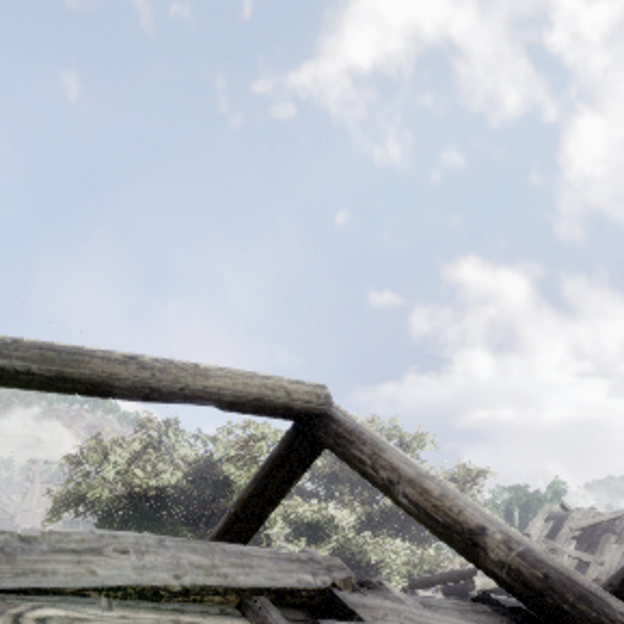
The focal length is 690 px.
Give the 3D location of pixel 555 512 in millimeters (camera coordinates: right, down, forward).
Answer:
(9226, 7901, 27360)

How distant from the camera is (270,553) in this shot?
12.7 feet

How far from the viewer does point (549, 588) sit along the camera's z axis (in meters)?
4.99

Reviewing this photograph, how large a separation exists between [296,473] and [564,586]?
3.36 metres

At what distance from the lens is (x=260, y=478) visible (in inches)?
307

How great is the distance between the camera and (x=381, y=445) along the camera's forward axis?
670cm

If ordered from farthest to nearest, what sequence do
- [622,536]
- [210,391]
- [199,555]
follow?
[622,536], [210,391], [199,555]

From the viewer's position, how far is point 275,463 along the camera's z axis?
7.67 metres

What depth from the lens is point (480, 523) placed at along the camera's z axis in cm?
560

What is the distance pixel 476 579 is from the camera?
864 inches

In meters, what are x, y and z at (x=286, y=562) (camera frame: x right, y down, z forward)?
(-0.16, 1.43, 3.83)

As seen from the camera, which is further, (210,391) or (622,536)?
(622,536)

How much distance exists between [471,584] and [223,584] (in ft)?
67.8

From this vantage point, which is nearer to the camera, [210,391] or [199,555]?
[199,555]

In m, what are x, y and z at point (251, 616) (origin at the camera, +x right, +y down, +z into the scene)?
(-0.31, 1.49, 3.27)

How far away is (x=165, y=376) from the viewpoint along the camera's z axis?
20.9 feet

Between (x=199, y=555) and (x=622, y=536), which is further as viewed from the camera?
(x=622, y=536)

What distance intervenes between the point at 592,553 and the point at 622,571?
11572mm

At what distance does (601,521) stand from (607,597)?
23159 mm

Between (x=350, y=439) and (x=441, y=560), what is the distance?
22576 mm

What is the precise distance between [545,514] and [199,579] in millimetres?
26694

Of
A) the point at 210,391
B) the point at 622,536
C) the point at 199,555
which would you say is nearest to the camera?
the point at 199,555

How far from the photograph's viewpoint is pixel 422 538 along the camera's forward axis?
30603 millimetres
